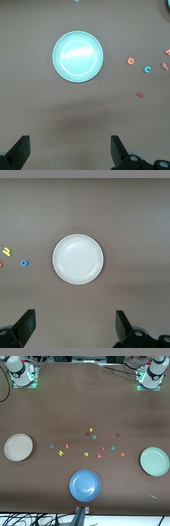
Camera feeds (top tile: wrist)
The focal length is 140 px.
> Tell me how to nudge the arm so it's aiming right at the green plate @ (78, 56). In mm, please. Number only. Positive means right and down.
[6, -147]
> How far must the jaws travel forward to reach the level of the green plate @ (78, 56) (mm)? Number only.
402
